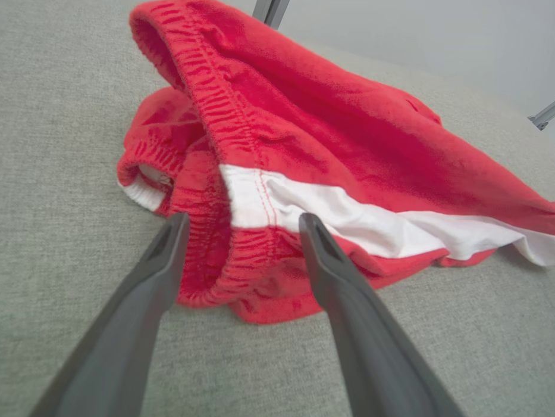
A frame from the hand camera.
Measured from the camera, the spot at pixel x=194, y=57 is 0.102 m away.
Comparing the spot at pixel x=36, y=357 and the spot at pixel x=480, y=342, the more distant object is the spot at pixel x=480, y=342.
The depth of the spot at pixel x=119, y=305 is 0.065 m.
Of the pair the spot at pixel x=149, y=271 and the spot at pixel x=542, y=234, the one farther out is the spot at pixel x=542, y=234.
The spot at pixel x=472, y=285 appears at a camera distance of 0.212 m.
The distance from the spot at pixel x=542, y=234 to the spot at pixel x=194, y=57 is 0.251 m.
